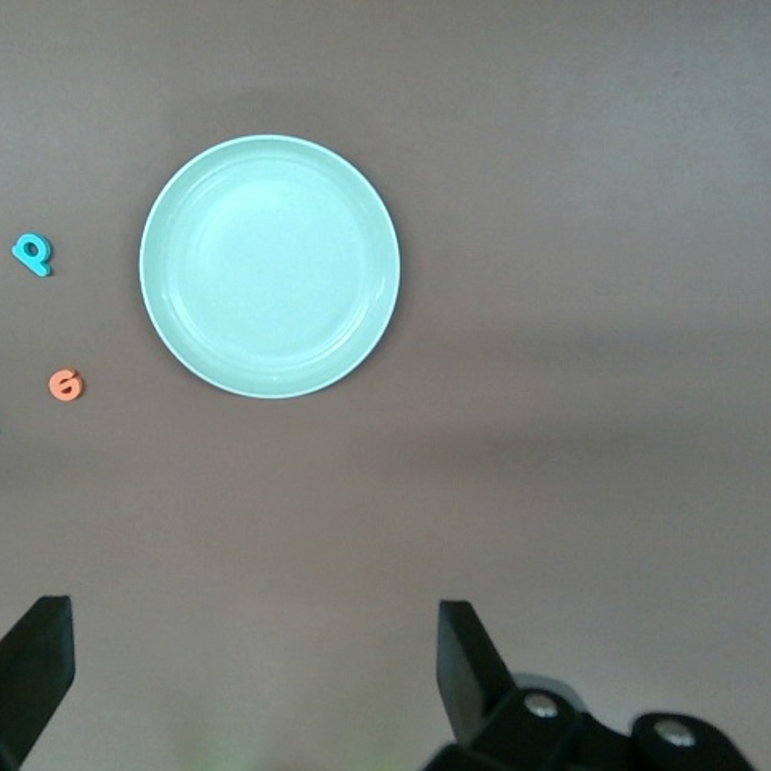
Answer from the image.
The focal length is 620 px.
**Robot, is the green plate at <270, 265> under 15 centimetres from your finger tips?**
No

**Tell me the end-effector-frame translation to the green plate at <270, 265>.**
1.1 centimetres left, then 11.7 centimetres up, then 34.5 centimetres forward

